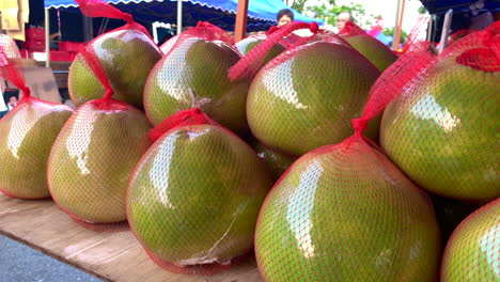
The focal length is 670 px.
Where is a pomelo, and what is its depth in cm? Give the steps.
Position in the image: (197, 197)
Endpoints: (155, 261), (235, 136)
Size in pixels = √((235 − 155)² + (261 − 136)²) = 148 px
True size ≈ 17.5 cm
Depth = focal length × true size ÷ size in pixels = 670 × 17.5 ÷ 148 = 79.2 cm
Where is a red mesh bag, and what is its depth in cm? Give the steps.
Position in the image: (96, 157)
Endpoints: (88, 228), (96, 55)
Size in pixels = √((96 − 88)² + (228 − 55)²) = 173 px
True size ≈ 23.0 cm
Depth = focal length × true size ÷ size in pixels = 670 × 23.0 ÷ 173 = 89.1 cm
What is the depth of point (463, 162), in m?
0.697
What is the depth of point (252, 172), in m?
0.809
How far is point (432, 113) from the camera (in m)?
0.709
